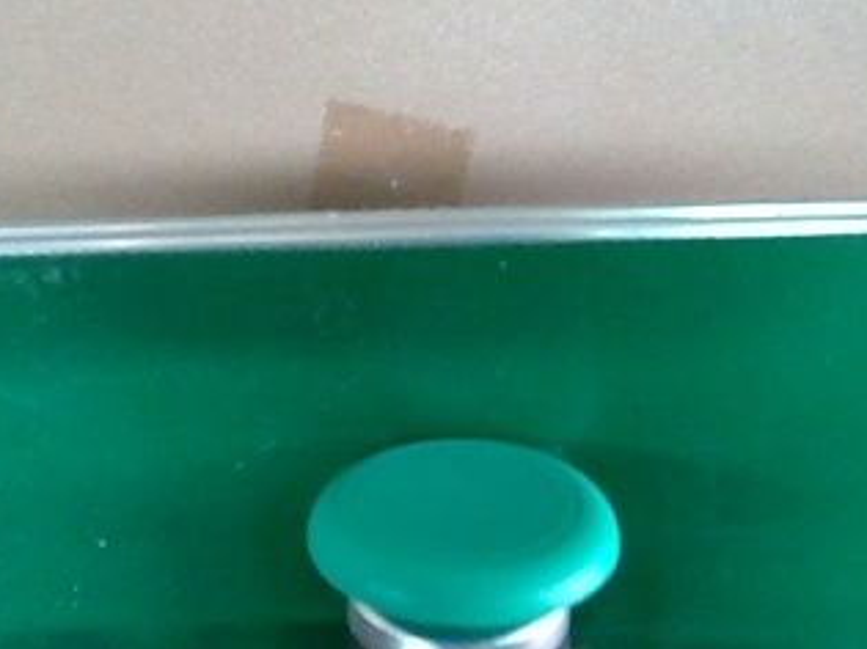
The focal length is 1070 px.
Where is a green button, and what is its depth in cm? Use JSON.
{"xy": [461, 534], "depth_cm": 12.9}
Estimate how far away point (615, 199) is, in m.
0.211
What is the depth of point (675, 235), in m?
0.143
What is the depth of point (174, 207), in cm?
21.4
